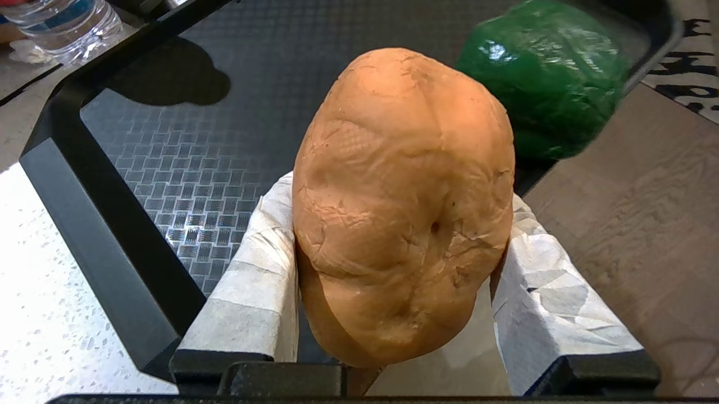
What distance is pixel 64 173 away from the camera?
0.764 ft

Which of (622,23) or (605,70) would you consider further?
(622,23)

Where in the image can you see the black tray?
[168, 140]

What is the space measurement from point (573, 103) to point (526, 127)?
0.083 ft

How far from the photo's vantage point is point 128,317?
19.9 centimetres

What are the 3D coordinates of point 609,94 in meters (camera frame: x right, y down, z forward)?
(0.123, -0.055, 0.179)

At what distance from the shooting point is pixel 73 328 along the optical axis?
0.764 ft

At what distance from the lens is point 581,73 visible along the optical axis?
0.176 metres

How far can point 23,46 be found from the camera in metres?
0.300

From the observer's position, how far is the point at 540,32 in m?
0.183

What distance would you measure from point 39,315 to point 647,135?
5.077 ft

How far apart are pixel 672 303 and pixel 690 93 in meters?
0.788

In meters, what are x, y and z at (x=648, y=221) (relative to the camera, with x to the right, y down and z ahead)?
(0.854, 0.044, 1.073)

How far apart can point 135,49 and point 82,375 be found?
0.790 feet

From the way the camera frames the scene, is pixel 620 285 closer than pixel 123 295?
No

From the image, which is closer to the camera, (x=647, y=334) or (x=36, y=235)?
(x=36, y=235)

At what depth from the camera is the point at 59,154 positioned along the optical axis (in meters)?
0.238

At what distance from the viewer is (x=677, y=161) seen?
1157mm
